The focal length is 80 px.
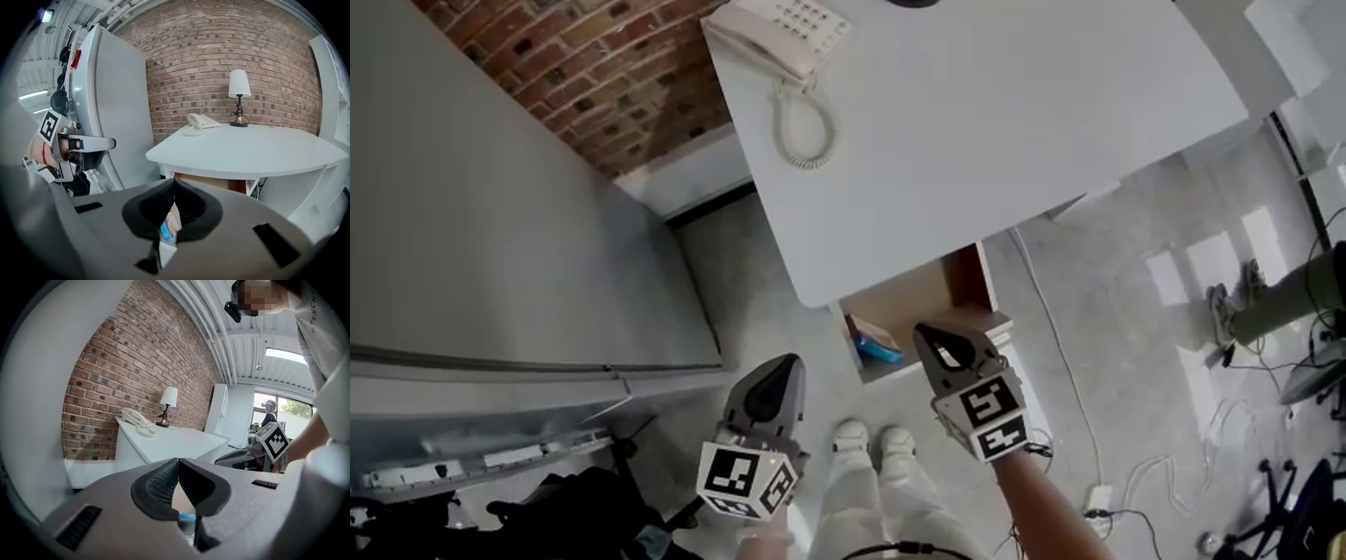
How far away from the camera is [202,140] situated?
0.317 metres

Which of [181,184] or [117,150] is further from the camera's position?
[117,150]

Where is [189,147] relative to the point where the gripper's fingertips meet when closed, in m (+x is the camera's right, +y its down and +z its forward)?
(0.054, -0.022, 0.156)

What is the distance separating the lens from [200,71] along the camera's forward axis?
56.6 cm

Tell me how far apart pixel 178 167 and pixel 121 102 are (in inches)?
21.13

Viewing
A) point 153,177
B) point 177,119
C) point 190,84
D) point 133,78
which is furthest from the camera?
point 153,177

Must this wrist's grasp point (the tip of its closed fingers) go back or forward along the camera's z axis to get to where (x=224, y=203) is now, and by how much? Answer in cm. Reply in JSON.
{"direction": "back", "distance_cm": 5.8}

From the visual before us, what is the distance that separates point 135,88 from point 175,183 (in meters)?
0.732

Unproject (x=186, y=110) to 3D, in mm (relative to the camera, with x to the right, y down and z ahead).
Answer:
(108, -255, 720)

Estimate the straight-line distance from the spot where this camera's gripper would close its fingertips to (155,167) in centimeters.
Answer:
88.8

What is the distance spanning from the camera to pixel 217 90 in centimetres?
57.7

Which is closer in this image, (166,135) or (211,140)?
(211,140)

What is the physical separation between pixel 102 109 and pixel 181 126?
635 mm

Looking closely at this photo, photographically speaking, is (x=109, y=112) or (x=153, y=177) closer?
(x=109, y=112)

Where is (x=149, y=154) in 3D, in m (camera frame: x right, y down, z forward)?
(-0.074, 0.048, 0.229)

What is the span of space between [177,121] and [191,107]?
0.193 metres

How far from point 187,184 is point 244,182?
0.959 ft

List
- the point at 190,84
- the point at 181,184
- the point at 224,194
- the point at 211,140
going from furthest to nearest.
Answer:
1. the point at 190,84
2. the point at 211,140
3. the point at 181,184
4. the point at 224,194

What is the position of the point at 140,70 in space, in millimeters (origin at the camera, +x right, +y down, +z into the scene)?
(-305, -614, 588)

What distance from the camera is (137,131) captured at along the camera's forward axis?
639mm

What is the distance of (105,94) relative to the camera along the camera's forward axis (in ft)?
1.161

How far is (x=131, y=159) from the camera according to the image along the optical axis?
0.578 meters

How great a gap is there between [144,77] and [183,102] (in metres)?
0.442

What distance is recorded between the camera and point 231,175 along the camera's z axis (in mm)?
200

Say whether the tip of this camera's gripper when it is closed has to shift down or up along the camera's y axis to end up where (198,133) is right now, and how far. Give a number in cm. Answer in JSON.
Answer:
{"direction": "up", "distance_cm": 7.8}

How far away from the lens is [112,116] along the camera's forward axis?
1.368ft

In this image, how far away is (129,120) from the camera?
1.807 ft
